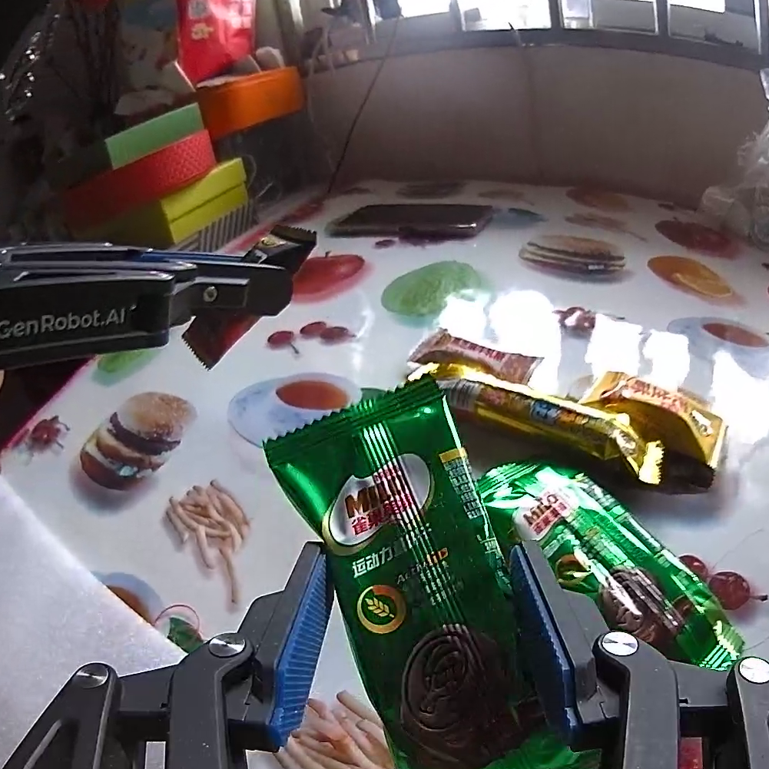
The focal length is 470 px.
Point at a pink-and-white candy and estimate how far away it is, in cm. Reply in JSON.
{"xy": [482, 358], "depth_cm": 25.2}
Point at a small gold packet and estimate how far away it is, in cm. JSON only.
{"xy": [658, 415], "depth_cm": 20.5}
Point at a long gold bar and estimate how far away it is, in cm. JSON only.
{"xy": [543, 415], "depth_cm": 20.9}
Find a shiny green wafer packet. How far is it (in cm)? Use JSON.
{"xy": [420, 577], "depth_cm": 10.7}
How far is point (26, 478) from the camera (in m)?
0.262
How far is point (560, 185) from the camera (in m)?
0.530
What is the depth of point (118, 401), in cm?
30.9
